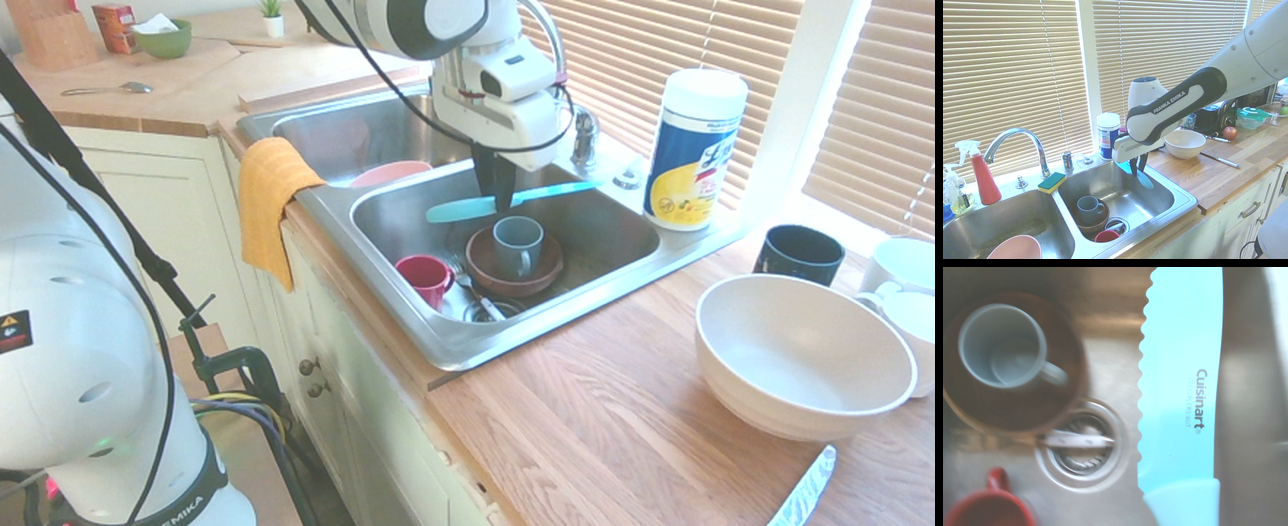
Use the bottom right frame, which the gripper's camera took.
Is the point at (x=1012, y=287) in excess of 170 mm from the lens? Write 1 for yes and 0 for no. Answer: 1
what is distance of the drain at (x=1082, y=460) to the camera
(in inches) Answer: Roughly 16.5 in.
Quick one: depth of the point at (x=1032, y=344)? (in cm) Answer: About 41.8 cm.
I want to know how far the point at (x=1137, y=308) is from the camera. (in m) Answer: Somewhere near 0.435 m.
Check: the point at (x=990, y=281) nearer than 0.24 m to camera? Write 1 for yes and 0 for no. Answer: 0
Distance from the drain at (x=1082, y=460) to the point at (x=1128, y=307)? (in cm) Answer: Somewhere around 21.0 cm.
